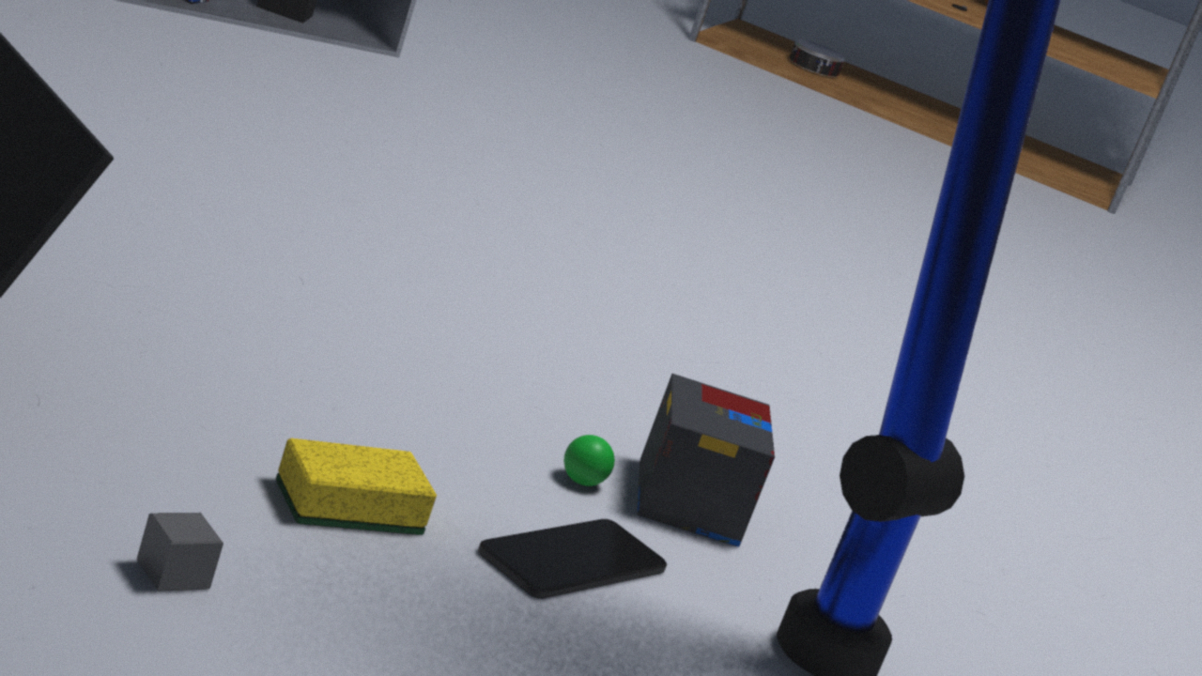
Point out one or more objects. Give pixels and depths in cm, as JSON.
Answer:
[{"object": "sponge", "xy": [355, 487], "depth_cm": 138.7}, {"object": "phone", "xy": [571, 558], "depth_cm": 145.0}]

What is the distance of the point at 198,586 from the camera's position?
1263 mm

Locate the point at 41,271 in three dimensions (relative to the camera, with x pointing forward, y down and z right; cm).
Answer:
(162.5, -5.3, -44.5)

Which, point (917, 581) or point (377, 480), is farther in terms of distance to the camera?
point (917, 581)

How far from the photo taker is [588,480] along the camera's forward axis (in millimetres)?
1572

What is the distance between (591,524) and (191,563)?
14.01 inches

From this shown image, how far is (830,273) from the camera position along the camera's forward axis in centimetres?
232.5

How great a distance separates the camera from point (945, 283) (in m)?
1.353

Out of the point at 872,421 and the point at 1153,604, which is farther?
the point at 872,421

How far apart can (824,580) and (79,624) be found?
523 millimetres

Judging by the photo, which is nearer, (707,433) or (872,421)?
(707,433)

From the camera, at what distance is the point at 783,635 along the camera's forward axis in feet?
4.723

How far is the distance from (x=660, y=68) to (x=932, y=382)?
66.70 inches

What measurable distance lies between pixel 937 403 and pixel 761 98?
1.712 metres

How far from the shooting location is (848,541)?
141.3 cm

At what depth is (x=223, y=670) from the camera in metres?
1.193

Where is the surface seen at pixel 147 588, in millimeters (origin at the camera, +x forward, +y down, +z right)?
(1248, 153, -277)

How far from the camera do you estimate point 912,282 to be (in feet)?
7.880
